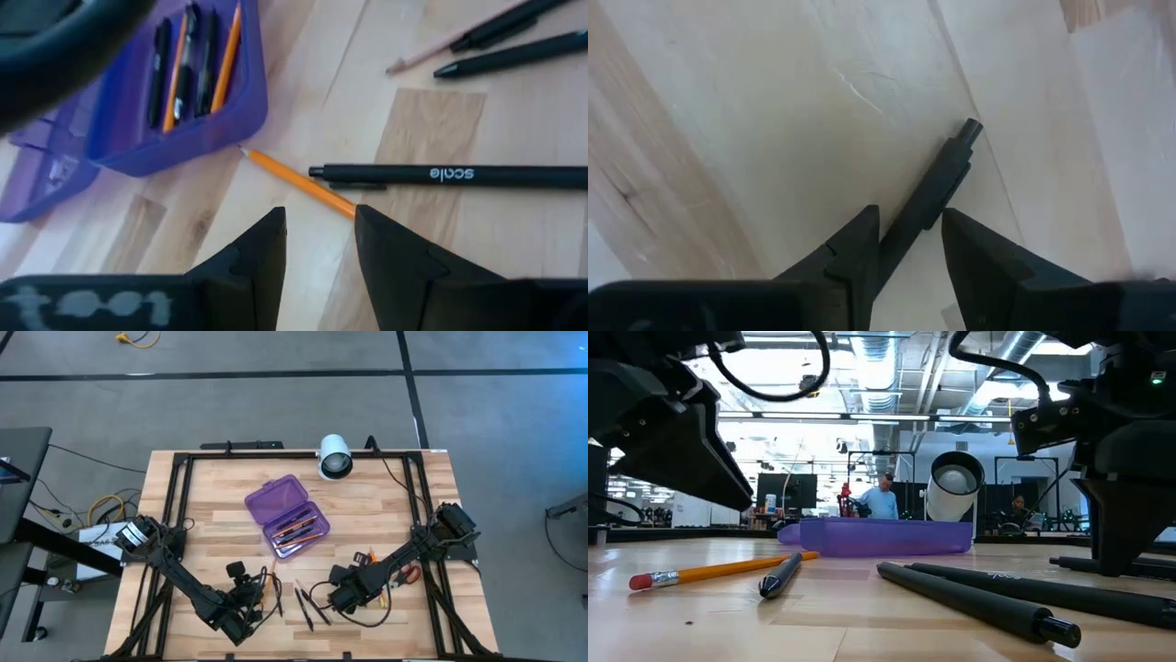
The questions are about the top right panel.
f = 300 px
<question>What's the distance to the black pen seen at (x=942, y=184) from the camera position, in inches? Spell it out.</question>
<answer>four inches</answer>
